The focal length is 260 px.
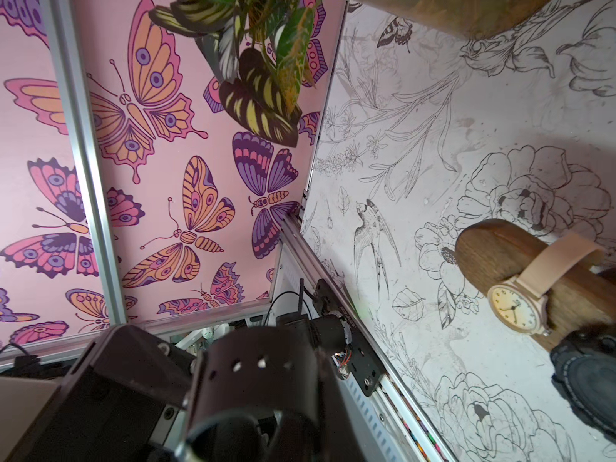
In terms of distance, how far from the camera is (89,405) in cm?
12.0

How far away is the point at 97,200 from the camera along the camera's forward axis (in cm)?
46.1

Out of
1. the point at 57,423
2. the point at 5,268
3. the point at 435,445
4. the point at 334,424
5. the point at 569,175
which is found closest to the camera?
the point at 334,424

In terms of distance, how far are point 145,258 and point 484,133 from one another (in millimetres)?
647

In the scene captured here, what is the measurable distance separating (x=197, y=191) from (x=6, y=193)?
11.18 inches

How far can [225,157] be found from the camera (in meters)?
0.54

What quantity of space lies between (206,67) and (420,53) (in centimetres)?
34.8

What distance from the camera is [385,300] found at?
386 mm

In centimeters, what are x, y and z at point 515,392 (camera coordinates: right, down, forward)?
(19.7, 14.2, 24.4)

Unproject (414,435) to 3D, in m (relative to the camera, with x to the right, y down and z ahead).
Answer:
(0.145, 0.258, 0.353)

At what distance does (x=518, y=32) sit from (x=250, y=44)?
231mm

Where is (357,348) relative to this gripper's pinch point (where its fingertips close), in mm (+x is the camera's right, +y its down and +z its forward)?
(81, 133, 338)

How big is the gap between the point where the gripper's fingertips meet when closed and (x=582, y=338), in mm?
142

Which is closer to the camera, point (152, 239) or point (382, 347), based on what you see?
point (382, 347)

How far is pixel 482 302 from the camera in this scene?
264 millimetres

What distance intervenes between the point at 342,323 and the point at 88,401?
0.38 meters

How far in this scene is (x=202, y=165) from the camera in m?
0.53

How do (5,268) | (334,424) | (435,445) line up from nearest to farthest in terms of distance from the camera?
(334,424) → (435,445) → (5,268)

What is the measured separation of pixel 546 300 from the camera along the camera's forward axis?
145mm

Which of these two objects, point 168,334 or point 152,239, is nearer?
point 152,239

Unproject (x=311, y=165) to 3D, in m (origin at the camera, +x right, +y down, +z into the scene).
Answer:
(0.008, -0.133, 0.561)

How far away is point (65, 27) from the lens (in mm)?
340

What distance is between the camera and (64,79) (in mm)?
362

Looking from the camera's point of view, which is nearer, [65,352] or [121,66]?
[121,66]

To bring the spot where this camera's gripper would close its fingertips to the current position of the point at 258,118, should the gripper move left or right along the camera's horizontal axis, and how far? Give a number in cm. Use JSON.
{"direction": "left", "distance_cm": 3.8}

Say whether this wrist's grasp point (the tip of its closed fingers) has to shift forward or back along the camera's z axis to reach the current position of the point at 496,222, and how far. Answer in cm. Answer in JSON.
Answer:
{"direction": "forward", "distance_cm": 8.0}

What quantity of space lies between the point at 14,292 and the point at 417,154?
2.462 ft
